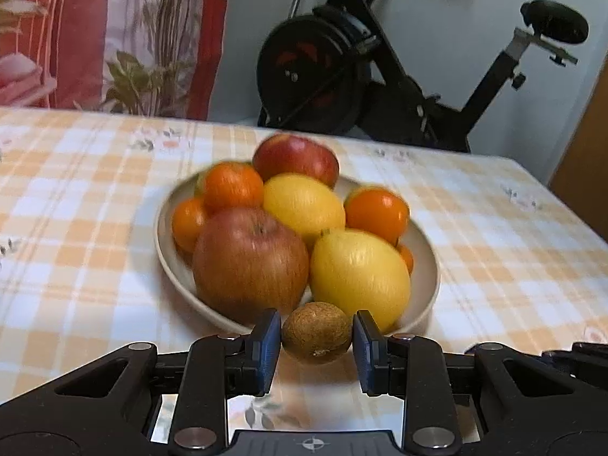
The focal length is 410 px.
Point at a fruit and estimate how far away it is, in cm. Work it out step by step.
Location: (248, 260)
Opposite edges: (198, 238), (302, 294)
Span in the image = √((302 - 198)² + (294 - 238)²) = 118 px
Physical span ≈ 6.3 cm
Distance from the camera = focal length × physical span / span in the image = 410 × 6.3 / 118 = 21.9 cm
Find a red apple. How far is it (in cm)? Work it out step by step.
Location: (282, 153)
Opposite edges: (254, 155), (338, 163)
Span in the image = √((338 - 254)² + (163 - 155)²) = 84 px
Physical span ≈ 6.5 cm
Distance from the camera = focal length × physical span / span in the image = 410 × 6.5 / 84 = 31.7 cm
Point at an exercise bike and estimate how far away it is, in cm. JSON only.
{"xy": [315, 85], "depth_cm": 134.9}
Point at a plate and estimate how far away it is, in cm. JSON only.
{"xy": [425, 275], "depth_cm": 27.6}
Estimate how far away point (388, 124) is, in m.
1.28
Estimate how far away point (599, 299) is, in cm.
33.3
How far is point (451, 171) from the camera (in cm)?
49.9
